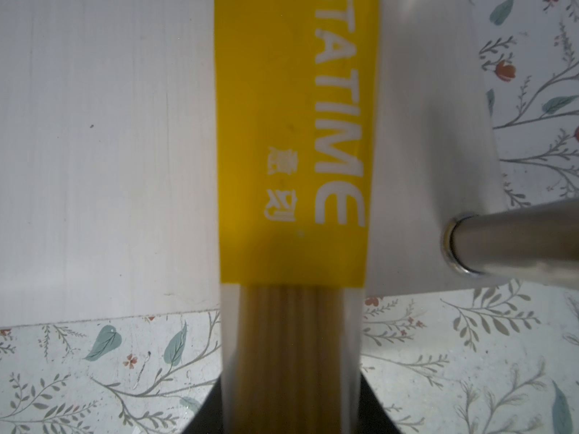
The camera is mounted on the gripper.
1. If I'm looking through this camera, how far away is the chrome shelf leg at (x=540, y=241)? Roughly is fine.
Its depth is about 79mm.
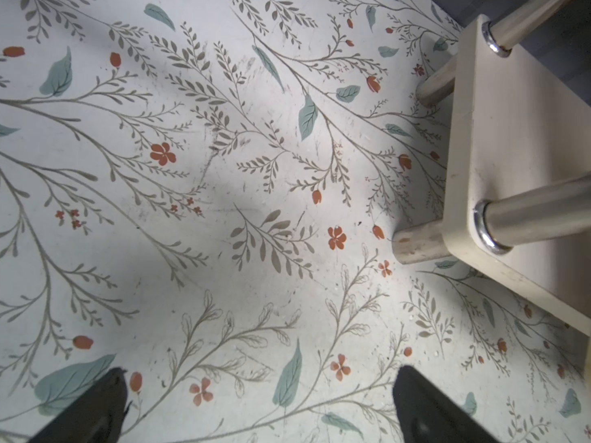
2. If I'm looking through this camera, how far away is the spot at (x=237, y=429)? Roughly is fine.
Its depth is about 139mm.
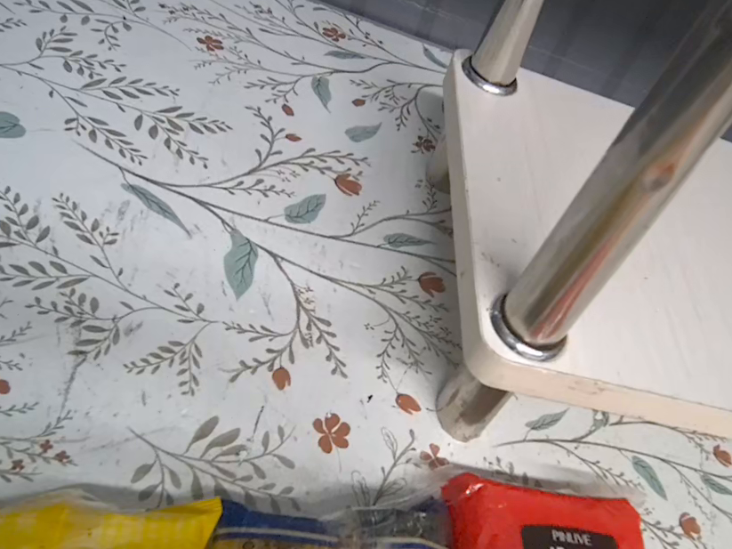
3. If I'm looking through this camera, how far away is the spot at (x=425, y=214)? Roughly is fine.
Its depth is about 354mm.
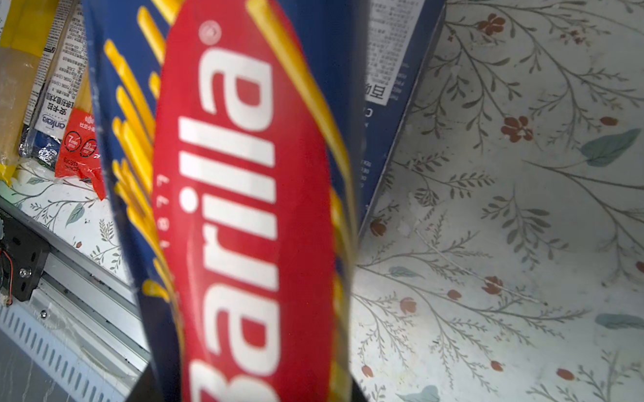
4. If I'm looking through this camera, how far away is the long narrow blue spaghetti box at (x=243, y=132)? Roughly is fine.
Its depth is about 48mm.
